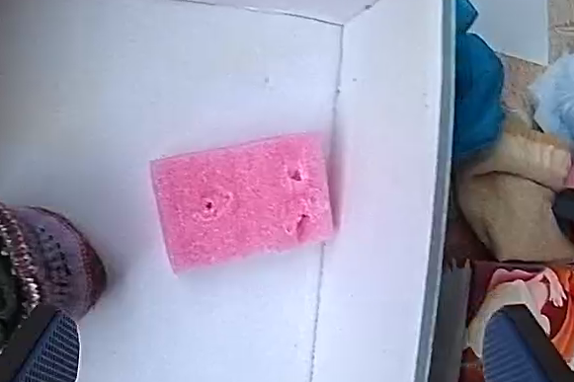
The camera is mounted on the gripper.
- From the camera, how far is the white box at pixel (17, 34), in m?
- 0.240 m
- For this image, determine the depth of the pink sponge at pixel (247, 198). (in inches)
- 9.7 in
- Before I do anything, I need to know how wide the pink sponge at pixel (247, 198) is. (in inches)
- 1.8 in
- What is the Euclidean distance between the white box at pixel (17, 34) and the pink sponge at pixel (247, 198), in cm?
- 12.2 cm
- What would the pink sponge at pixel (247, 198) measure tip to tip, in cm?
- 7.1 cm
